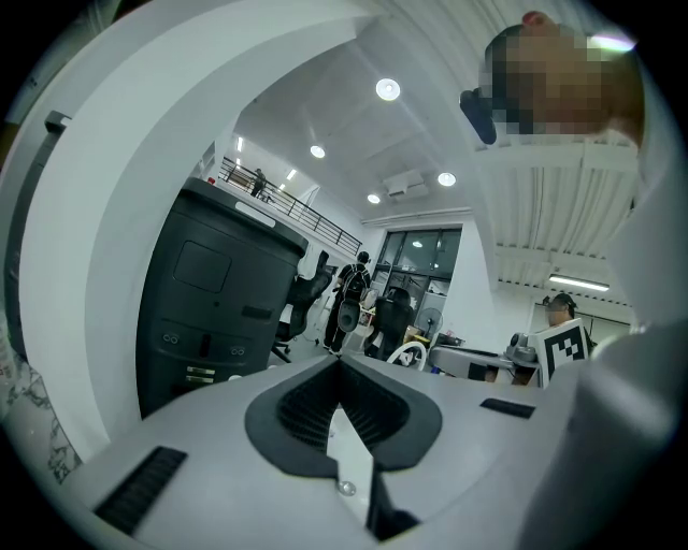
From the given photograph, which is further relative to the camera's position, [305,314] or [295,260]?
[305,314]

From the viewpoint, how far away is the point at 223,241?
1.376 ft

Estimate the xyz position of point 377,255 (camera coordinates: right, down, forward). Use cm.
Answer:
(145.5, -85.5, 663.7)

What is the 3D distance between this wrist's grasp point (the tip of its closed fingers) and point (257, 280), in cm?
50.4

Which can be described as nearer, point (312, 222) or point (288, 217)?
point (288, 217)

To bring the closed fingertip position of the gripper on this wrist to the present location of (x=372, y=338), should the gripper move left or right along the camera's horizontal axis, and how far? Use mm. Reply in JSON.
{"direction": "right", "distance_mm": 316}

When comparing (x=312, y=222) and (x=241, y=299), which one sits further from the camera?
(x=312, y=222)

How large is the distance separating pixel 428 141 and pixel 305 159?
424.6 centimetres

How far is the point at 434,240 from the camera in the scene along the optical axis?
5.32 m

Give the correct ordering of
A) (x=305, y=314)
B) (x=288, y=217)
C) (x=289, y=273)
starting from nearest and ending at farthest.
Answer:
1. (x=289, y=273)
2. (x=305, y=314)
3. (x=288, y=217)

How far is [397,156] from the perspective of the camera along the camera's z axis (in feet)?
13.75

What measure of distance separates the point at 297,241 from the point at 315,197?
21.335ft

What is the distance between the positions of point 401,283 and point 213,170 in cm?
592.7

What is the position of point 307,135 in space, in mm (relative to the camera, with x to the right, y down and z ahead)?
(-1132, -4545, 4244)

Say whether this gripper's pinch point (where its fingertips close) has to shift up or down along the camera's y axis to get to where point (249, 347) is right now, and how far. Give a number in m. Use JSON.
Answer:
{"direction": "down", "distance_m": 0.215}

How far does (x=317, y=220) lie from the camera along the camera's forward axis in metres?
6.37

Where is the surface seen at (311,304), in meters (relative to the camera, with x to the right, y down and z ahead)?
(-0.283, 0.260, 1.422)

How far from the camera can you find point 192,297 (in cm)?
37.9

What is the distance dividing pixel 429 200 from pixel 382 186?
5.980ft

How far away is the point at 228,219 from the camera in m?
0.42

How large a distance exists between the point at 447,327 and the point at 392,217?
4.63 metres

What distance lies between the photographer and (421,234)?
5.78 meters

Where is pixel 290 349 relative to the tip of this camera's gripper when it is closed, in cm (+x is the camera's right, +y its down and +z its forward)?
(-64.2, 85.1, 171.6)

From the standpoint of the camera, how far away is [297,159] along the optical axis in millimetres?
5309

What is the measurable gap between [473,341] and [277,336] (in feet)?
14.11

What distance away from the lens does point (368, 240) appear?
7.18 metres

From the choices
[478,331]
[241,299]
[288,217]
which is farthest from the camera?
[288,217]
